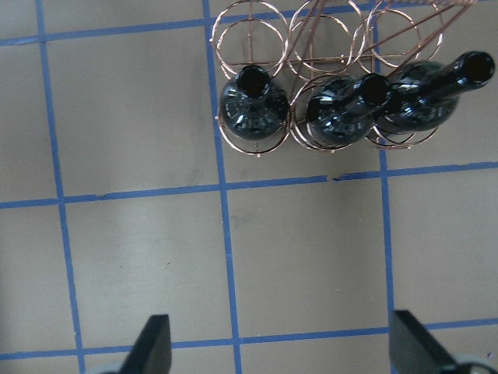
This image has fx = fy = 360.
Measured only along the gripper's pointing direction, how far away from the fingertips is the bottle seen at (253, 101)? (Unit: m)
About 0.128 m, forward only.
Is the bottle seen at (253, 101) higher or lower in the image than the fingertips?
In the image, the bottle seen at (253, 101) appears higher than the fingertips.
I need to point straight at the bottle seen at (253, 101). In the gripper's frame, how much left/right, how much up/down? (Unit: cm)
Go 1.1 cm left and 11.3 cm up.
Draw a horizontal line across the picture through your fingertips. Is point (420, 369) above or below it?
In the picture, point (420, 369) is below the fingertips.
